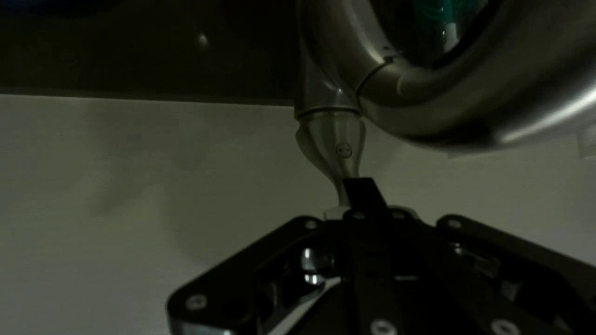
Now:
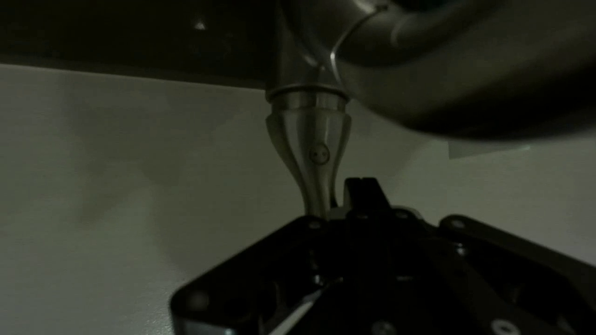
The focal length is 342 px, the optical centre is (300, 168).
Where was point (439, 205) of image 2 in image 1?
[437, 201]
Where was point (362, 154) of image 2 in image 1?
[371, 158]
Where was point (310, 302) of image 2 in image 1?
on the gripper
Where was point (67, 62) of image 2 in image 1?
[118, 90]
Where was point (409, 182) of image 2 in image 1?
[413, 181]
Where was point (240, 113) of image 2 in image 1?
[264, 127]
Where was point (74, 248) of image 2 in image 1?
[129, 248]
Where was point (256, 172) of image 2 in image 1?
[279, 178]
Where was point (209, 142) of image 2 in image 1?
[239, 153]
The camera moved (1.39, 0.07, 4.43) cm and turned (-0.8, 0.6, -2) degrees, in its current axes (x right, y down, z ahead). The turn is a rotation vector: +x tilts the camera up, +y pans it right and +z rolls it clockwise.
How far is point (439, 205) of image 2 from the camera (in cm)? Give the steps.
Match in image 1: (437, 201)
Lens distortion: small
Without the rotation = (437, 201) rotated by (0.8, -0.6, 2) degrees = (432, 201)
Parallax in x = 432 − 439 = -7 px, too small to triangulate
Estimated depth ≈ 32.9 cm
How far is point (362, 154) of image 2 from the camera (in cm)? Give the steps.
Match in image 1: (371, 158)
Lens distortion: small
Without the rotation = (371, 158) rotated by (0.8, -0.6, 2) degrees = (368, 156)
Parallax in x = 368 − 362 = 6 px, too small to triangulate
Estimated depth ≈ 31.6 cm
